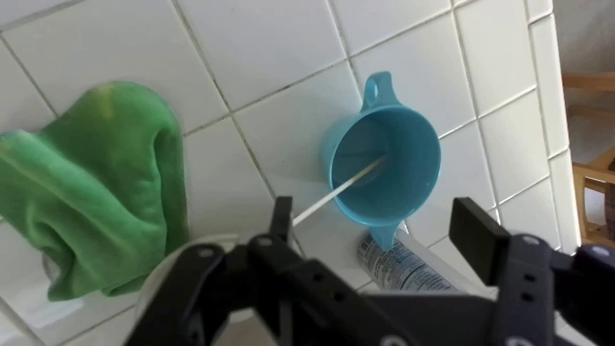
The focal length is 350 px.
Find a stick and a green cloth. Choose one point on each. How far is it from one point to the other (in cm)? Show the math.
Stick: pixel (314, 207), depth ~ 33.0 cm
Green cloth: pixel (92, 190), depth ~ 24.5 cm
Difference in the image plane ~ 15.7 cm
Depth difference = 33.0 - 24.5 = 8.5 cm
Distance = sqrt(difference in the image plane**2 + depth difference**2) = sqrt(15.7**2 + 8.5**2) = 17.9 cm
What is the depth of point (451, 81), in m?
0.341
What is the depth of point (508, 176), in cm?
39.4
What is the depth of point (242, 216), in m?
0.315
